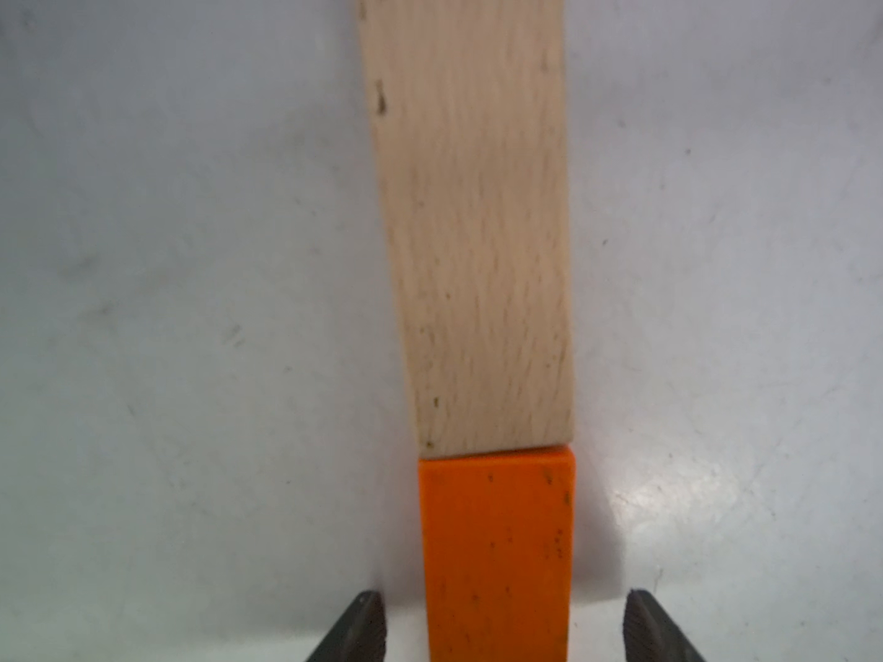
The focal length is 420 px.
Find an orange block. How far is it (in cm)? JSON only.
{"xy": [497, 578], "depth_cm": 8.0}
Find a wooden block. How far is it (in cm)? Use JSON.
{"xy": [478, 226], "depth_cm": 6.4}
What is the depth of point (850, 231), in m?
0.08
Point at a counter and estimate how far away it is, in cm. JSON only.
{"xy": [135, 322], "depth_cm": 7.5}
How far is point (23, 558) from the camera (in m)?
0.09
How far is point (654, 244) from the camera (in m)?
0.08
